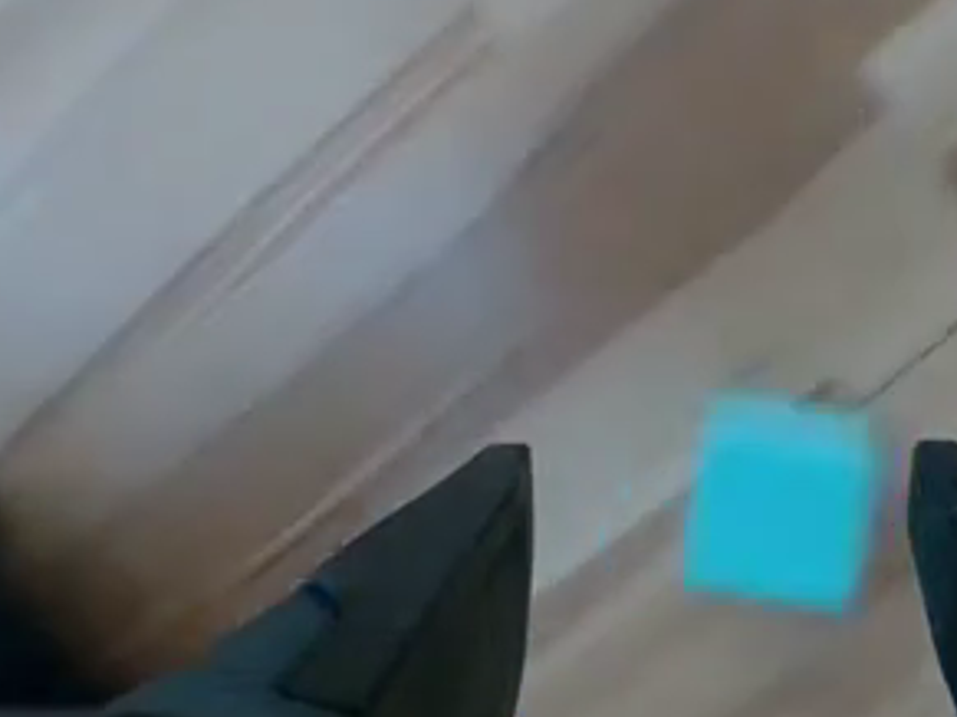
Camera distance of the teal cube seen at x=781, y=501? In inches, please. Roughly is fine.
Maybe 7in.
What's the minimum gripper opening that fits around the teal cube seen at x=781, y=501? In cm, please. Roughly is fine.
It's about 3cm across.
